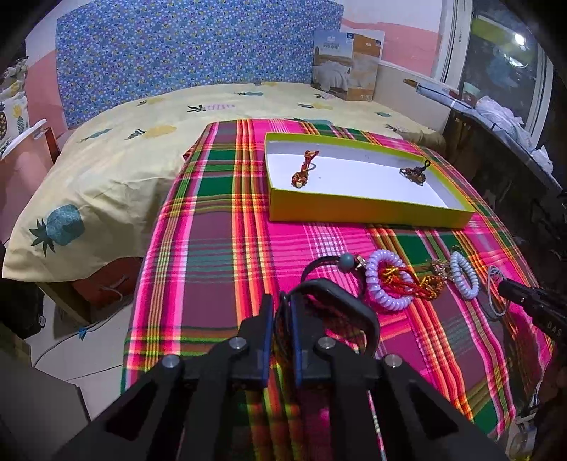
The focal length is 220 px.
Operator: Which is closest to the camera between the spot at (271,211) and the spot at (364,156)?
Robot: The spot at (271,211)
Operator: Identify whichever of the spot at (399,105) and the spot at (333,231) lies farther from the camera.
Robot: The spot at (399,105)
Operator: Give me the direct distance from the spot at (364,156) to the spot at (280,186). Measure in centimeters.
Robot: 16.6 cm
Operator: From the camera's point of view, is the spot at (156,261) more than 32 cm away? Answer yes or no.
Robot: No
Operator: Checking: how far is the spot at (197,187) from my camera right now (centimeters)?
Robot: 22.2 cm
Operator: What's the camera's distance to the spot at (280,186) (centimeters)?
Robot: 23.4 cm
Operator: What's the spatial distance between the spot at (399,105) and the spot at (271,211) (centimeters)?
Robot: 155.7 cm
